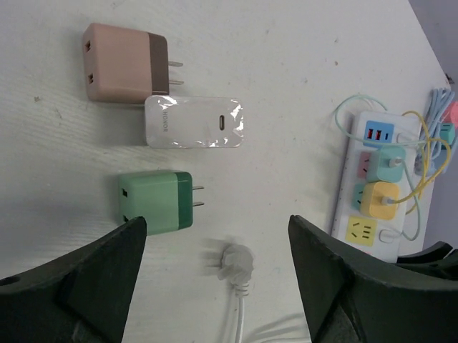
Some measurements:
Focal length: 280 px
If the green plug at (x=158, y=196) and the yellow plug at (x=373, y=206) swapped places, which one would move leftward in the picture, the green plug at (x=158, y=196) or the yellow plug at (x=373, y=206)?
the yellow plug
If the long white plastic power strip got shoved toward the green plug at (x=158, y=196), would it move to the right from the camera's view?
no
Making a collage where they overlap and the real depth order is kept, which of the long white plastic power strip or the green plug at (x=158, y=196) goes behind?
the long white plastic power strip
Nudging the yellow plug at (x=373, y=206) sideways with fingers on its left side in the camera's view: toward the gripper or away from the gripper?
away from the gripper
If the long white plastic power strip were slid right in the camera's view with the gripper held still, would the two get closer?
no
